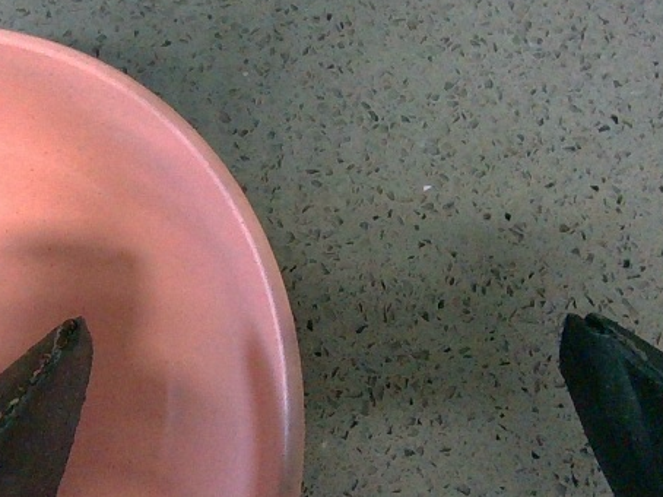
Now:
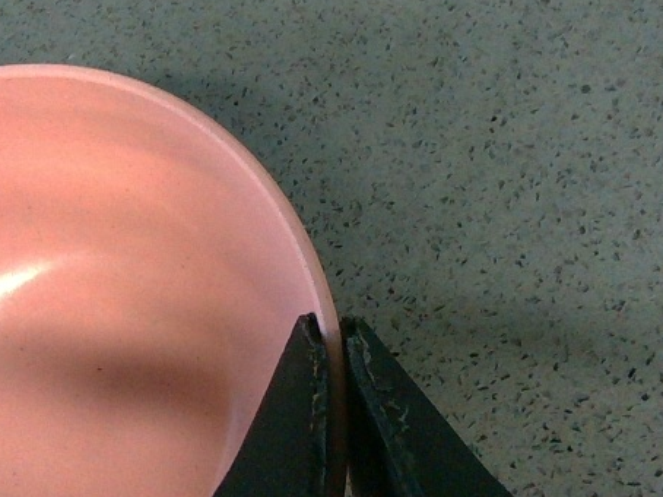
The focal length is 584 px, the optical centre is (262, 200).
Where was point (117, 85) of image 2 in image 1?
moved
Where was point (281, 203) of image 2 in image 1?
moved
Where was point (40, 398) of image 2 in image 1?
out of view
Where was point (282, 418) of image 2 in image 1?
on the gripper
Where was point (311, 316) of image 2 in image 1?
on the gripper
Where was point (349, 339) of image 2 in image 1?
on the gripper
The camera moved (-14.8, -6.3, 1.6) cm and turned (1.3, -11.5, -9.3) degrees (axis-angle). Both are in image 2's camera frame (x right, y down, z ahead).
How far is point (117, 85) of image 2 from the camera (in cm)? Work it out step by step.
In image 1: it moved, so can't triangulate
Depth: about 11.0 cm
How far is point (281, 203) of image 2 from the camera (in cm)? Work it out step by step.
In image 1: it moved, so can't triangulate
Depth: about 9.8 cm
